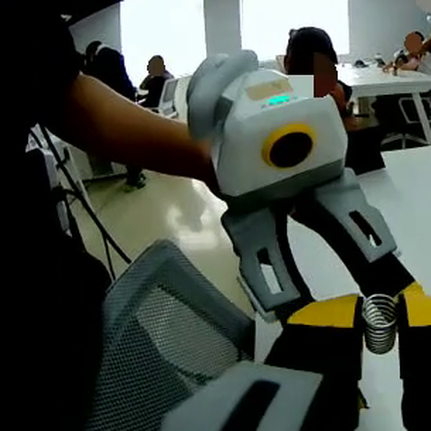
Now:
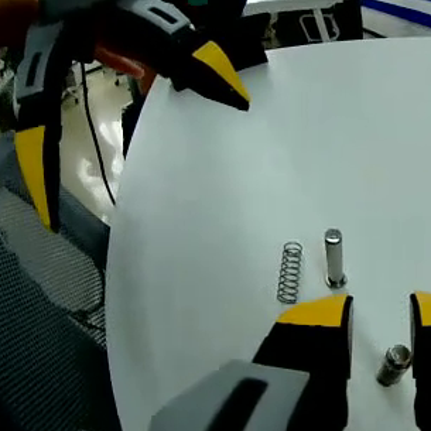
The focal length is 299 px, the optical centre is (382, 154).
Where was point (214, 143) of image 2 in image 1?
hidden
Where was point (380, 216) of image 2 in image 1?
out of view
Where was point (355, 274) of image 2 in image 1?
out of view
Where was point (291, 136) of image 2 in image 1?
[416, 253]
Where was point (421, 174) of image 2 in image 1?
out of view
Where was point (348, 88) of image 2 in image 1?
out of view
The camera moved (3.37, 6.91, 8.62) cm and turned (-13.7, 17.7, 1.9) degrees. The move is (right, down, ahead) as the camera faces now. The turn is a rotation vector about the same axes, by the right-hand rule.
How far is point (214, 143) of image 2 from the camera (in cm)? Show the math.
Same point in image 1: hidden, so can't triangulate
Estimated depth ≈ 36.0 cm
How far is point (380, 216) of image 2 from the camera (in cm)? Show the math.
Same point in image 1: out of view, so can't triangulate
Estimated depth ≈ 28.5 cm
